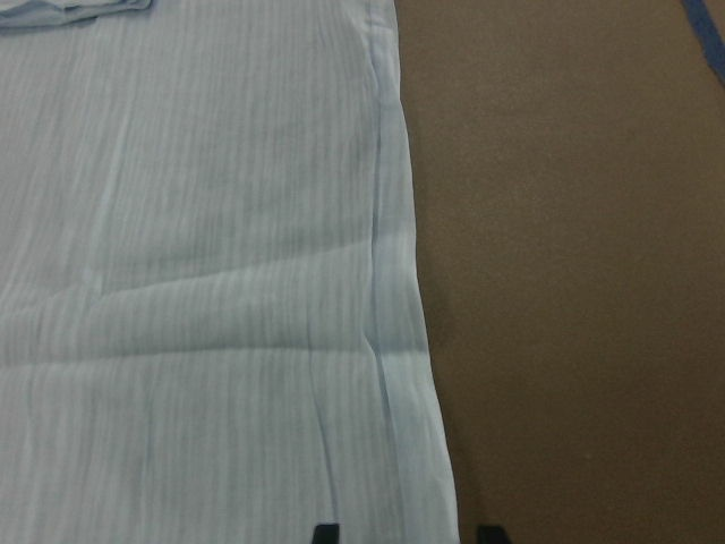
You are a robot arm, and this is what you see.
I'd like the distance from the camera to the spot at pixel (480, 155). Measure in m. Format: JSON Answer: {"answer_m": 0.213}
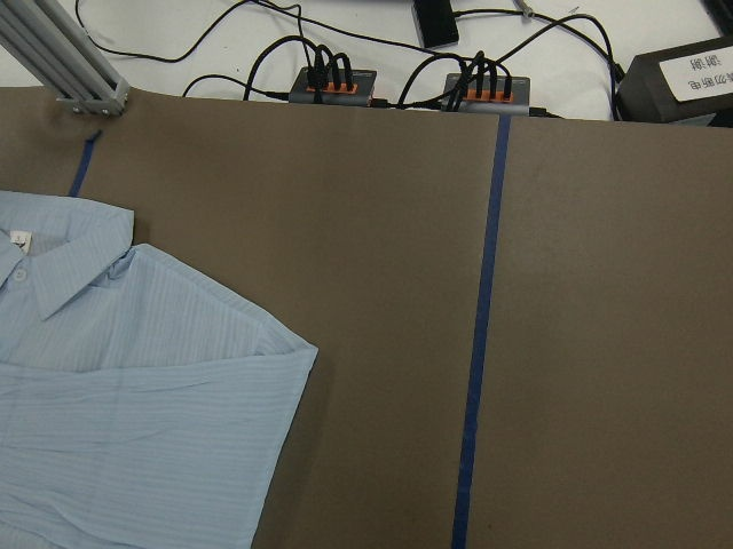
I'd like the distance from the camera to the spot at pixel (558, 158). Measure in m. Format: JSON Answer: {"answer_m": 0.462}
